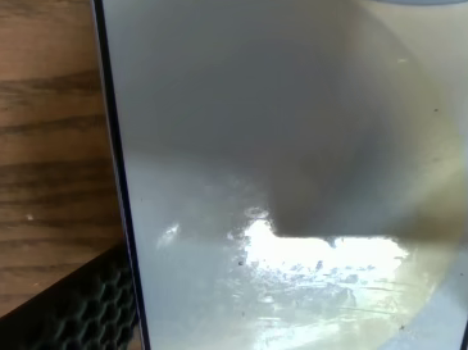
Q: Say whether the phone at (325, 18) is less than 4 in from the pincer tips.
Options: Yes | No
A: Yes
